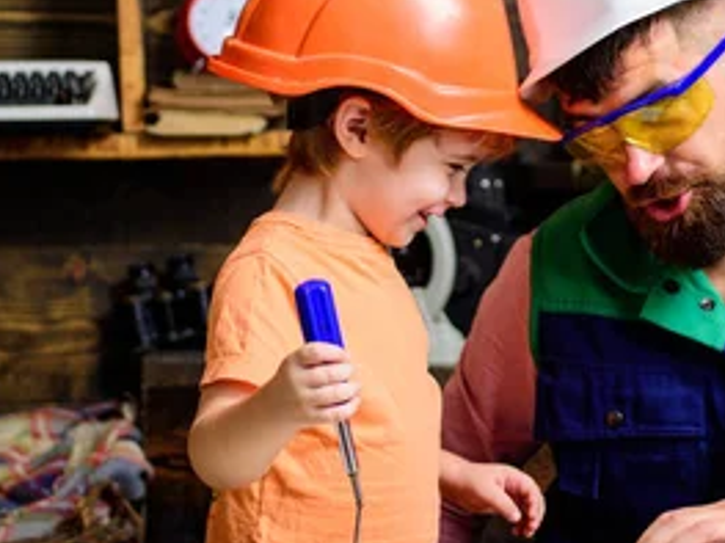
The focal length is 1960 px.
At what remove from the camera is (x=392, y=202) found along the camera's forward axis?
7.47 feet

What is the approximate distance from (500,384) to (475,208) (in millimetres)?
1569

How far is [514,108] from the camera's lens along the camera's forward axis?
2.24 m

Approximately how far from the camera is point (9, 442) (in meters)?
4.35

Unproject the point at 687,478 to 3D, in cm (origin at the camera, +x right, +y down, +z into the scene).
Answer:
(41, 26, 244)

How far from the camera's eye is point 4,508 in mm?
4079

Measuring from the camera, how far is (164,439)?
4.10 metres

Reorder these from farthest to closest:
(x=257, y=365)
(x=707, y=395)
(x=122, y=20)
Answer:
1. (x=122, y=20)
2. (x=707, y=395)
3. (x=257, y=365)

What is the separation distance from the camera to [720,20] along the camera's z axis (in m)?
2.34

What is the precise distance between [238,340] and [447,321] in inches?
81.9

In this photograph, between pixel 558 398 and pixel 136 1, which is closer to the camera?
pixel 558 398

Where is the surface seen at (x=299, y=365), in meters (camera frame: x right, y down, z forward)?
(-0.06, 0.08, 1.77)

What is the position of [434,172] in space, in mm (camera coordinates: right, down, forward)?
(83, -115, 2263)

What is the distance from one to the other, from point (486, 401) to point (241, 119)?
174 cm

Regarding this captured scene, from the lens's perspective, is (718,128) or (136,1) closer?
(718,128)

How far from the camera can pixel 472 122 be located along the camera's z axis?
7.19 ft

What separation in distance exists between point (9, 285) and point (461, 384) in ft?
7.56

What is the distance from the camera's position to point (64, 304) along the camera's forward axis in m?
4.73

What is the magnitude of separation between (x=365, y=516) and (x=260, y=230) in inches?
13.4

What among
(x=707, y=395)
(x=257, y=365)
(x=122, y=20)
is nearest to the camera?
(x=257, y=365)

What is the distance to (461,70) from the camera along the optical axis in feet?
7.25

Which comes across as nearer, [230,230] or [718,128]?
[718,128]

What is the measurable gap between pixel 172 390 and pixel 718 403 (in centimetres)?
191
